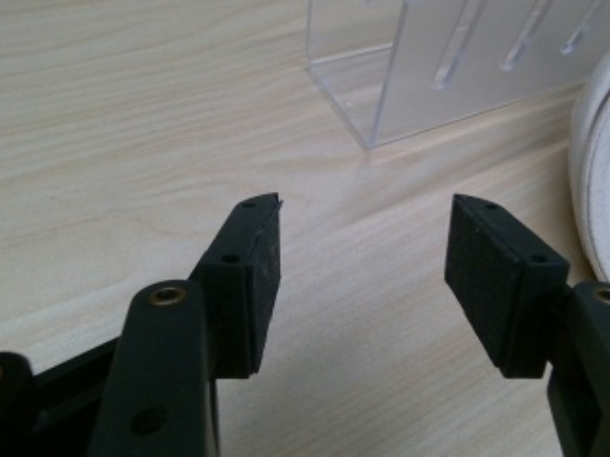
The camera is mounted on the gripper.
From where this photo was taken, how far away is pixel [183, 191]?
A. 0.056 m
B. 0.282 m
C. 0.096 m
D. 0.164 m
D
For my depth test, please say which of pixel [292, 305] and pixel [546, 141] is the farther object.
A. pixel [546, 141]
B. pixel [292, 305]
A
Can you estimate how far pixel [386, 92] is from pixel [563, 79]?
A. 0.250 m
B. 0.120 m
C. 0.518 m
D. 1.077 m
B
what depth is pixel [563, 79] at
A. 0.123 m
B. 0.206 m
B
